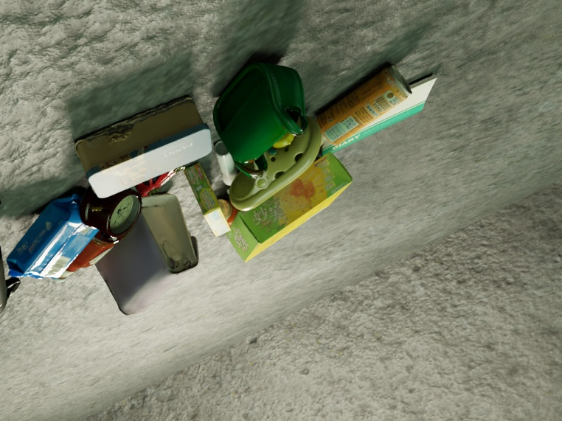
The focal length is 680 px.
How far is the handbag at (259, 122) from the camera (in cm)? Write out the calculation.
Endpoints: (216, 132), (302, 83)
Physical span ~ 12.8 cm
Span in the image = sqrt((302 - 216)**2 + (132 - 83)**2) = 99 px
Depth = focal length * physical span / span in the image = 680 * 12.8 / 99 = 87.9 cm
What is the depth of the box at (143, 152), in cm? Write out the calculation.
Endpoints: (85, 172), (207, 125)
Physical span ~ 17.1 cm
Span in the image = sqrt((207 - 85)**2 + (172 - 125)**2) = 131 px
Depth = focal length * physical span / span in the image = 680 * 17.1 / 131 = 88.8 cm
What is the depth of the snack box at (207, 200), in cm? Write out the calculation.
Endpoints: (189, 166), (226, 232)
Physical span ~ 12.7 cm
Span in the image = sqrt((226 - 189)**2 + (232 - 166)**2) = 76 px
Depth = focal length * physical span / span in the image = 680 * 12.7 / 76 = 113.6 cm
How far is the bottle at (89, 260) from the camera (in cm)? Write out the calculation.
Endpoints: (61, 282), (105, 237)
Physical span ~ 10.6 cm
Span in the image = sqrt((105 - 61)**2 + (282 - 237)**2) = 63 px
Depth = focal length * physical span / span in the image = 680 * 10.6 / 63 = 114.4 cm
